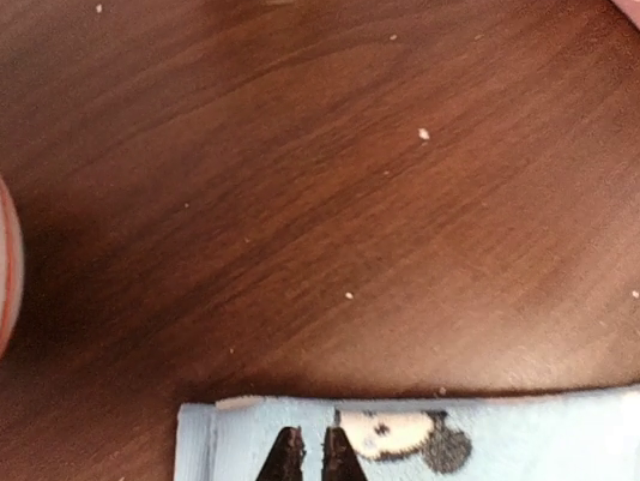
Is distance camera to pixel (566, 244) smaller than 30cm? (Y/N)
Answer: Y
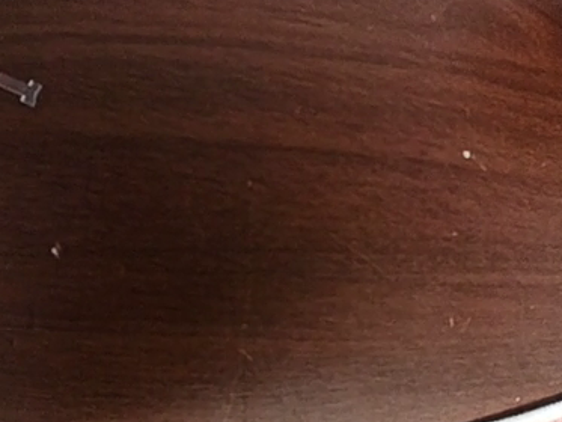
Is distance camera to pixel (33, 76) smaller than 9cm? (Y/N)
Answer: N
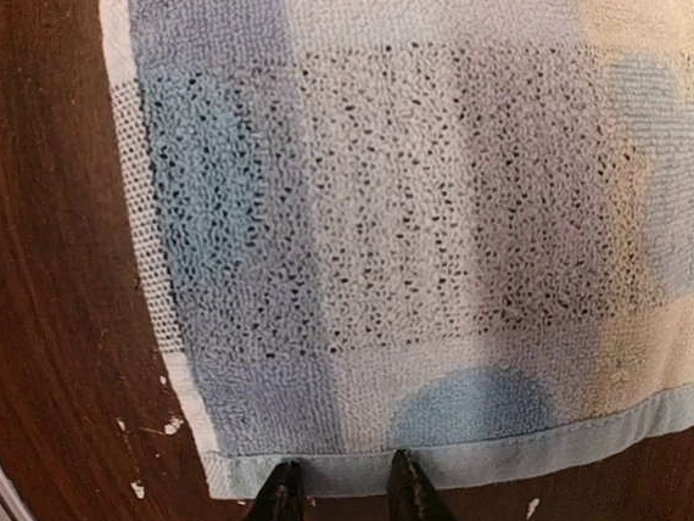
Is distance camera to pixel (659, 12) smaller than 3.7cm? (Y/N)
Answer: N
